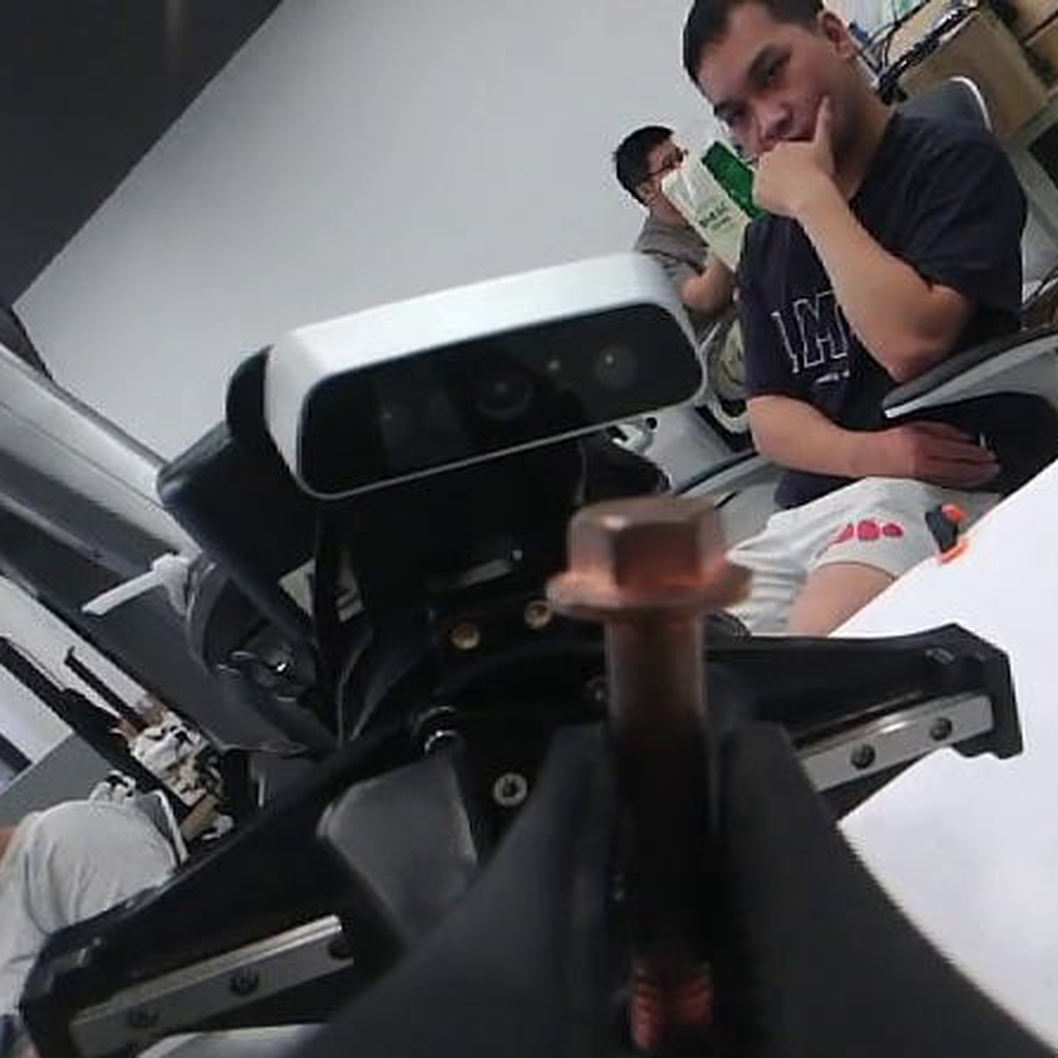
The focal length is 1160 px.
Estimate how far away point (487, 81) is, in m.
3.450
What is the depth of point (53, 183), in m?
3.593
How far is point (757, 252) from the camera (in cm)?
156.9
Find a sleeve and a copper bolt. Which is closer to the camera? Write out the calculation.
Sleeve: pixel (959, 236), depth ≈ 130.7 cm
Copper bolt: pixel (648, 568), depth ≈ 9.8 cm
Depths: 9.8 < 130.7
Closer: copper bolt
